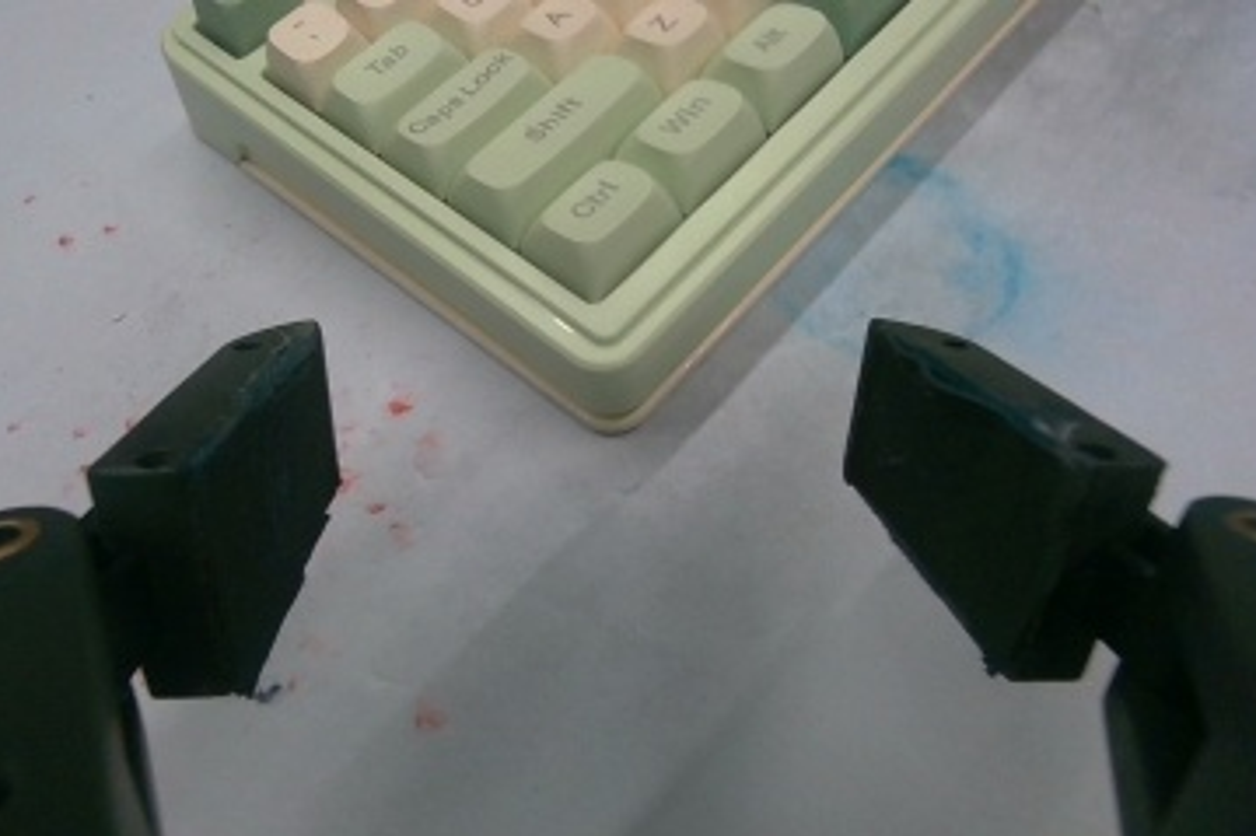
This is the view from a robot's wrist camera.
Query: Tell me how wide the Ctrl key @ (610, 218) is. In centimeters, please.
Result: 2.2 centimeters
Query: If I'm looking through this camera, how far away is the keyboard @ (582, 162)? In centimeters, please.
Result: 13.2 centimeters
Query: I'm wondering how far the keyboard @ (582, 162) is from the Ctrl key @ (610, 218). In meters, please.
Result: 0.017 meters
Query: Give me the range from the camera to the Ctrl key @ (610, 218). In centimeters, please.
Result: 12.2 centimeters
